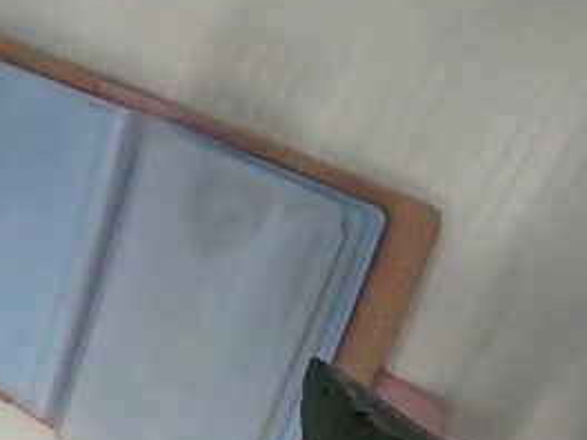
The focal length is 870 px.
Pixel [585, 47] and pixel [41, 214] differ in depth, and the closer of them is pixel [585, 47].
The segment joining pixel [250, 378] and pixel [339, 23] has a length of 3 inches.
In camera coordinates, pixel [250, 378] has a depth of 9 inches.
Looking through the camera, pixel [70, 187] is about 9 inches away.
Out of pixel [514, 107] and pixel [172, 12], the one further from the camera is pixel [172, 12].
